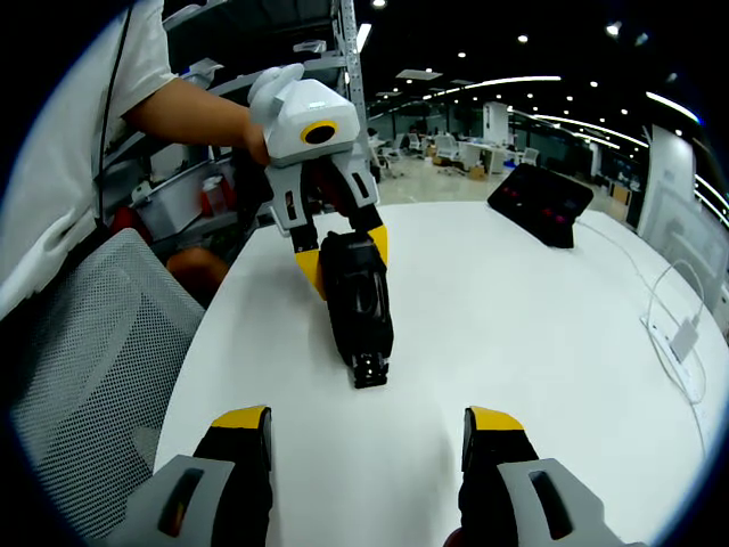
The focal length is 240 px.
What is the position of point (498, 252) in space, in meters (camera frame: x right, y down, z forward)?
(0.191, -0.055, 0.310)

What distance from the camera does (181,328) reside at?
9.37 inches

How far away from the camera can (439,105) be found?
4.099 m

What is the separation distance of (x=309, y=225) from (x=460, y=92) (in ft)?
19.770

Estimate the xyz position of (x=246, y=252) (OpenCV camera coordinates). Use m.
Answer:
(-0.214, -0.068, 0.389)

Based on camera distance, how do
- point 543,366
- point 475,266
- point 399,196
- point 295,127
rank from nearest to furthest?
point 295,127 → point 543,366 → point 475,266 → point 399,196

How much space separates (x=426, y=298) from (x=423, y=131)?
18.445 ft

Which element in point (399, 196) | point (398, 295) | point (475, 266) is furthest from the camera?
point (399, 196)

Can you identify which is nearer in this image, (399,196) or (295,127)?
(295,127)

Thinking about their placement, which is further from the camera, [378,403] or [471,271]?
[471,271]

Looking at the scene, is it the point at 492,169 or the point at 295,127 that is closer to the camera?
the point at 295,127

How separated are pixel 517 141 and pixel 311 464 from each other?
5867 millimetres

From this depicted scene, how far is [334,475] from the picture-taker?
11.8 centimetres

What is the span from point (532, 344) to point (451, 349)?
0.082m

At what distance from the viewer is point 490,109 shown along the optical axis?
11.725 ft

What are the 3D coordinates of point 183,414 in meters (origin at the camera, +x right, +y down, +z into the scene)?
(-0.163, 0.110, 0.147)

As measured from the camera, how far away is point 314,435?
0.142m

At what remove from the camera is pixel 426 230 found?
0.378 m

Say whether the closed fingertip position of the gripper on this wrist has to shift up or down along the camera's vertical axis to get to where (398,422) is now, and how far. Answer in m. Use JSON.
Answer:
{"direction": "down", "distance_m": 0.029}

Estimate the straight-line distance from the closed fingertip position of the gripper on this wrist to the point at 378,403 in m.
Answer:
0.040

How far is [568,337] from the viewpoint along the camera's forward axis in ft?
0.582

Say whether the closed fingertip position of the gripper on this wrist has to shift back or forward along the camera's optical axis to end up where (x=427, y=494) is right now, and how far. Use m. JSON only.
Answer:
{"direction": "back", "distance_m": 0.022}

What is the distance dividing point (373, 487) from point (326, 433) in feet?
0.164

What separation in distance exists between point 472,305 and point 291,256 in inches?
10.35

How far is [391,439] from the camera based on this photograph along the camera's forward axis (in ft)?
0.451

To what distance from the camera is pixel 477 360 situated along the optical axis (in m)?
0.179

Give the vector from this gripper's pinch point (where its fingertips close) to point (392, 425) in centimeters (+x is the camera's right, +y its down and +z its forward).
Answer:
(1.3, 3.0, 2.0)
